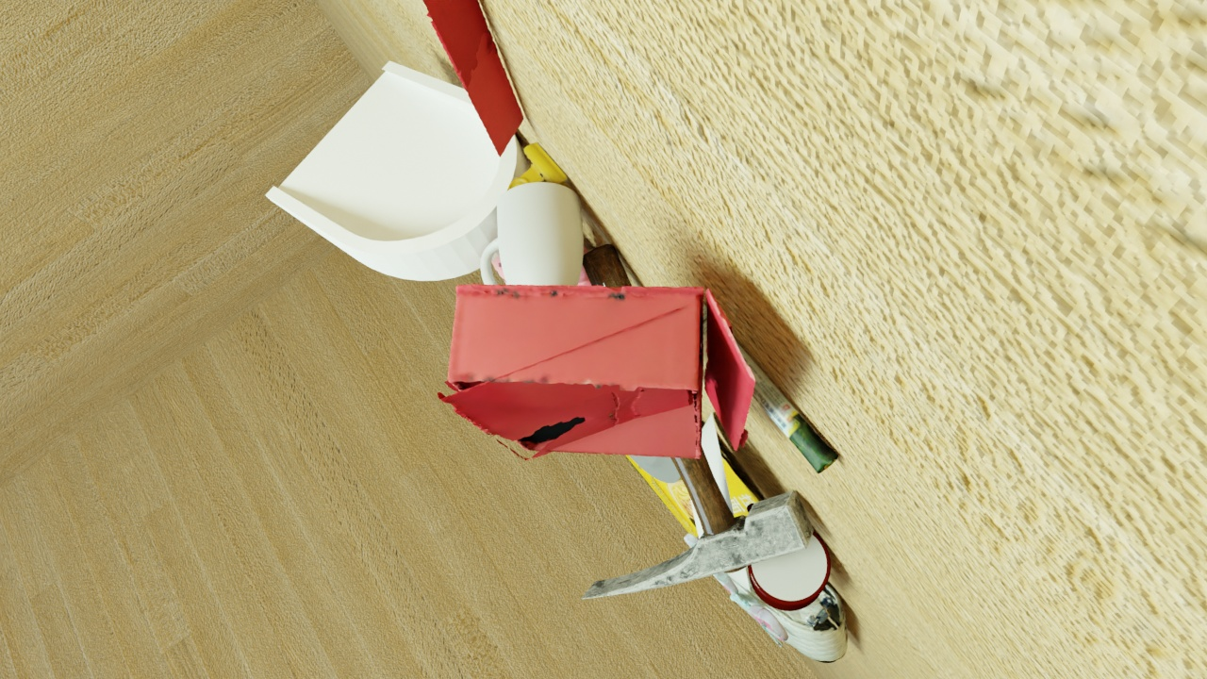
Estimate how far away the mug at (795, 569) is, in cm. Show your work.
Edges: (754, 591), (829, 549)
Real size parallel to the image plane ~ 8.0 cm
Size in the image = sqrt((829 - 754)**2 + (591 - 549)**2) = 86 px
Focal length ~ 870 px
Distance from the camera = focal length * real size / size in the image = 870 * 8.0 / 86 = 80.9 cm
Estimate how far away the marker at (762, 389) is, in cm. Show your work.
Edges: (704, 294), (835, 461)
Real size parallel to the image plane ~ 13.3 cm
Size in the image = sqrt((835 - 704)**2 + (461 - 294)**2) = 212 px
Distance from the camera = focal length * real size / size in the image = 870 * 13.3 / 212 = 54.6 cm
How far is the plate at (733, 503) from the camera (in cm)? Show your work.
Edges: (709, 415), (744, 592)
Real size parallel to the image plane ~ 17.7 cm
Size in the image = sqrt((744 - 709)**2 + (592 - 415)**2) = 180 px
Distance from the camera = focal length * real size / size in the image = 870 * 17.7 / 180 = 85.5 cm
